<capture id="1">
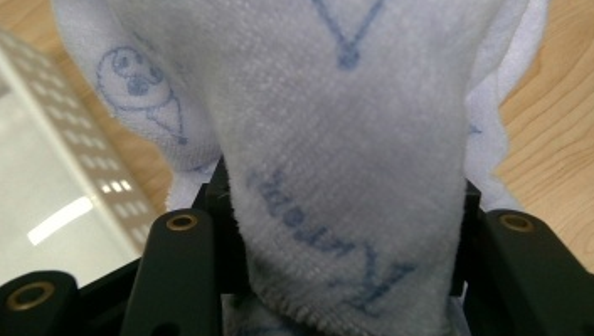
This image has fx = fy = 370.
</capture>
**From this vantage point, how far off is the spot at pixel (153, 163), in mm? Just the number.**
232

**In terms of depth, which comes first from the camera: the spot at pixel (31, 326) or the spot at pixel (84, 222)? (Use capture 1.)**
spot at pixel (31, 326)

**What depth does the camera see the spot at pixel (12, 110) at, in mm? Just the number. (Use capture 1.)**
226

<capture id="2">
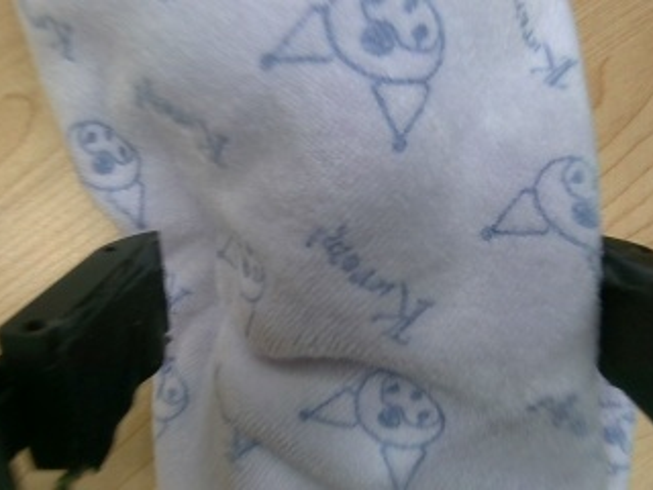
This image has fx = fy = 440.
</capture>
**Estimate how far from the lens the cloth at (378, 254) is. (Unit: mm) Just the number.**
74

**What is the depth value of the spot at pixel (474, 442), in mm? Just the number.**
80

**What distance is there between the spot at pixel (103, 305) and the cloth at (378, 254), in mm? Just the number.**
46

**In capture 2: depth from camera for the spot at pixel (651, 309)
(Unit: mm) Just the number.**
72

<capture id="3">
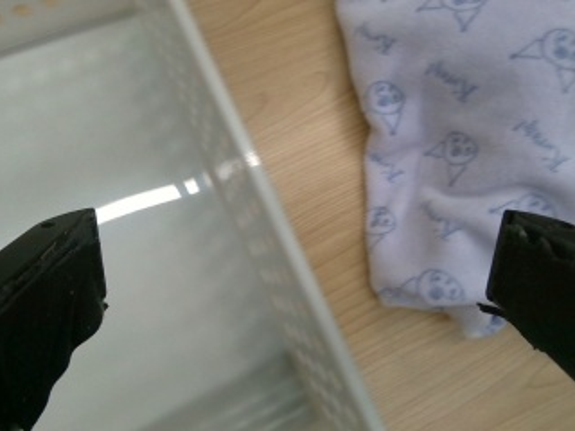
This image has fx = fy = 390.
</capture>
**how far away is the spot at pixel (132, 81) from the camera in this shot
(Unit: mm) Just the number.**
221

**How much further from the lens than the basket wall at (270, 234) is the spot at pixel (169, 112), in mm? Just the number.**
57

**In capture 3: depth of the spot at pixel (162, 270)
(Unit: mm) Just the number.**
211

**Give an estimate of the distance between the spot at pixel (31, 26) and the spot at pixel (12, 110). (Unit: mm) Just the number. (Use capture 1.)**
56

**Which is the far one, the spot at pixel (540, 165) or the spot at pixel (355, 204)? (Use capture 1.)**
spot at pixel (540, 165)

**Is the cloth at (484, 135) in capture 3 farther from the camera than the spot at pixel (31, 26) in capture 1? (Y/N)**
N

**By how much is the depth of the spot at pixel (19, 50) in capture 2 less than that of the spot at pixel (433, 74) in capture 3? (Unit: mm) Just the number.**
78

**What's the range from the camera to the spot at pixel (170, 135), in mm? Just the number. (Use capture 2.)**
85

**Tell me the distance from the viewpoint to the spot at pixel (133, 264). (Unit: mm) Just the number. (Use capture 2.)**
82

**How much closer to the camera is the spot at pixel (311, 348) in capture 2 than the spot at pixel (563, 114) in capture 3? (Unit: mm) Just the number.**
106

